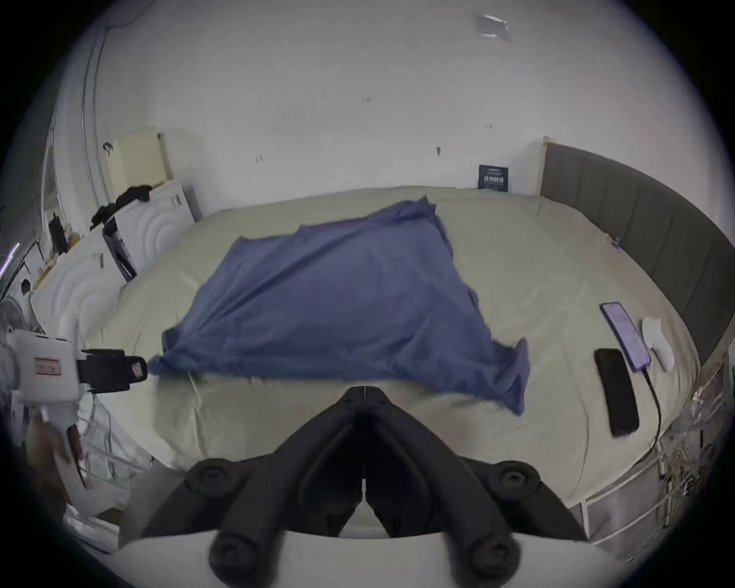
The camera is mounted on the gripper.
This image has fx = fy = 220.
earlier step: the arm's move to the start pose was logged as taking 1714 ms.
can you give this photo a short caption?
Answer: robot gripper facing a cloth-topped bed
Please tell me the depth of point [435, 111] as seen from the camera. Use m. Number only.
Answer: 0.766
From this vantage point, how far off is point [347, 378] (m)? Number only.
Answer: 0.248
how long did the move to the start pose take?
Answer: the move to the start pose took 1714 ms.
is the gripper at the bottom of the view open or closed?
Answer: it looks closed
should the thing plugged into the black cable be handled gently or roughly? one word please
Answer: gently
